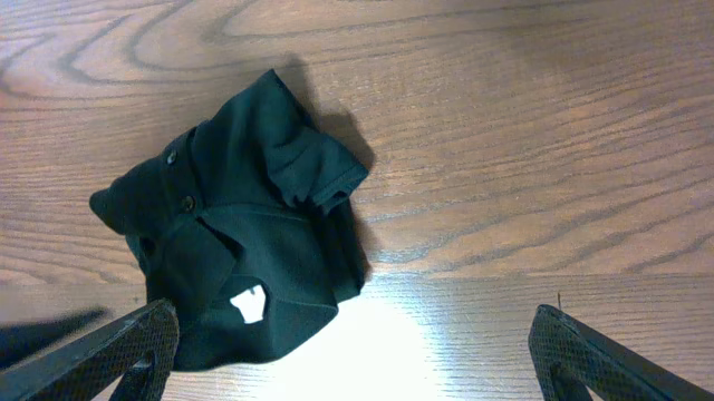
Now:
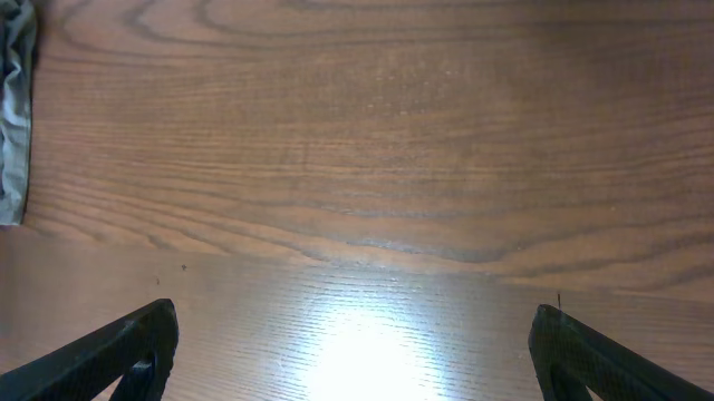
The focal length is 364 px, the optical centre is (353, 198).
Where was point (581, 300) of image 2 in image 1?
[502, 286]
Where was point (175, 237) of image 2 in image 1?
[125, 271]
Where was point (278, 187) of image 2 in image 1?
hidden
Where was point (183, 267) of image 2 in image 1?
[135, 300]
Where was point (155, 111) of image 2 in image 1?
[96, 151]
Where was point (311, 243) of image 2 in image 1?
hidden
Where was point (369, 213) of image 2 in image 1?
hidden
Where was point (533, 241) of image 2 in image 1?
[453, 235]
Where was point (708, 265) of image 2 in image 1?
[604, 239]
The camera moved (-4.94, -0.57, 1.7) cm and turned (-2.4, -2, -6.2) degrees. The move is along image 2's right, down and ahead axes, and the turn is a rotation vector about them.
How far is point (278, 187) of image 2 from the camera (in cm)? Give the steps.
Same point in image 1: hidden, so can't triangulate
Depth by eye ≈ 34.0 cm
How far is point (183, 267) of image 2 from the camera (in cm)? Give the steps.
Same point in image 1: (135, 300)
Lens distortion: small
Without the rotation = (135, 300) rotated by (2.4, 2, 6.2) degrees = (145, 259)
Parallax in x = 145 - 183 = -38 px
Pixels from centre = 145 - 353 = -208 px
Depth = (focal length * move right - pixels from centre * move ahead) / parallax = (364 * (-4.94) - (-208) * 1.7) / (-38) = (-1798.16 - (-353.6)) / (-38) = -1444.56 / (-38) = 38.0 cm
